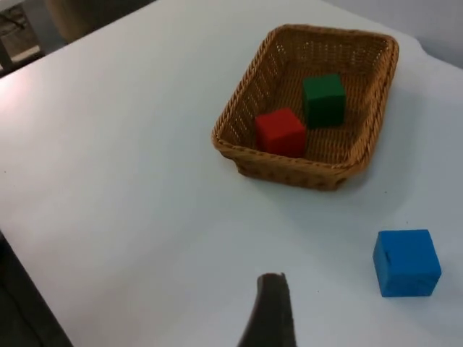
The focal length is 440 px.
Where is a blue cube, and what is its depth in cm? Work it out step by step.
Location: (407, 267)
Edge pixels: (406, 231), (408, 296)
Size in the image = sqrt((408 - 406)**2 + (296 - 231)**2) = 65 px
Actual size ~ 6.6 cm
Distance = focal length * actual size / size in the image = 440 * 6.6 / 65 = 44.7 cm
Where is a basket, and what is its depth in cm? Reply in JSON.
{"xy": [296, 52], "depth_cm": 70.7}
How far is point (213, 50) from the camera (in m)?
0.788
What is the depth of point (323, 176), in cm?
52.0
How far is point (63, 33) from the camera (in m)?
1.325
